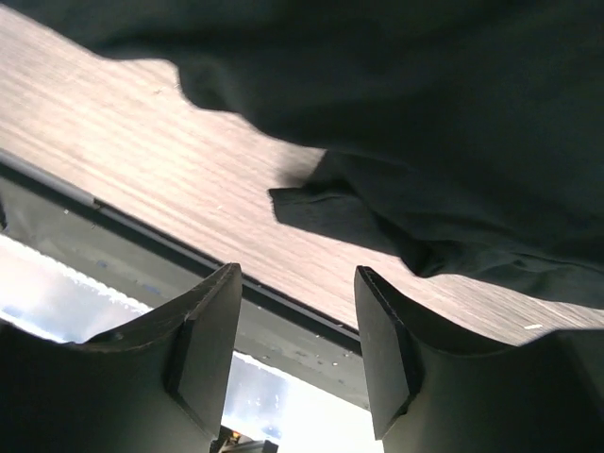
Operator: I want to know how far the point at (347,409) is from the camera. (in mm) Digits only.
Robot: 412
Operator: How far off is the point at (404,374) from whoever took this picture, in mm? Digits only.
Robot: 76
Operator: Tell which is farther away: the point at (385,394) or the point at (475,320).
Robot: point at (475,320)
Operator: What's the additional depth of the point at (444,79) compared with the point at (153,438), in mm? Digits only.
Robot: 41
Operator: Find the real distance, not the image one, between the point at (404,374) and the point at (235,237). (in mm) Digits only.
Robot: 175
